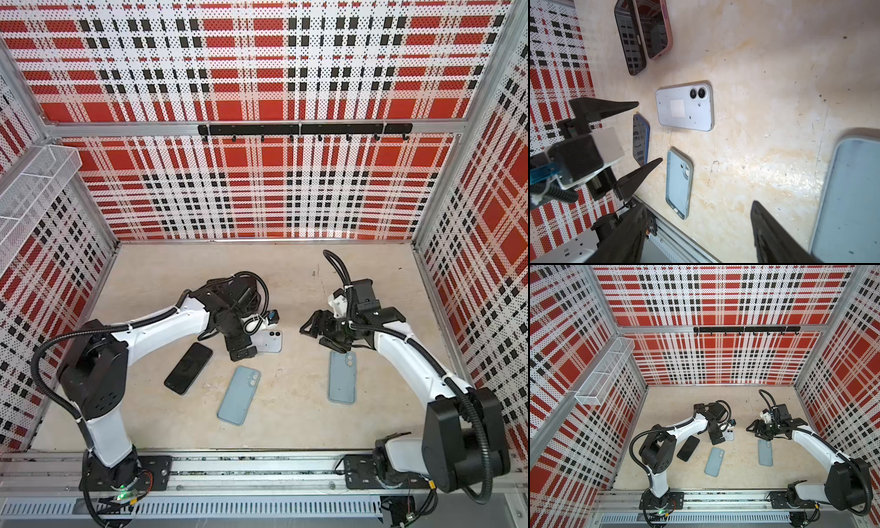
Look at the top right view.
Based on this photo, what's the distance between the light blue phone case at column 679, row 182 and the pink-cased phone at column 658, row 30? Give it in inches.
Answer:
11.3
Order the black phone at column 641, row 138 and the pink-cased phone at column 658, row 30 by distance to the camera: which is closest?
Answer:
pink-cased phone
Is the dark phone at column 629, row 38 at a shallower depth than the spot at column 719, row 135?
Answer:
no
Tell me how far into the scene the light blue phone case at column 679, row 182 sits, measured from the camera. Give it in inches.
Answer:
12.9
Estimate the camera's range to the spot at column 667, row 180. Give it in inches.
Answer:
13.8
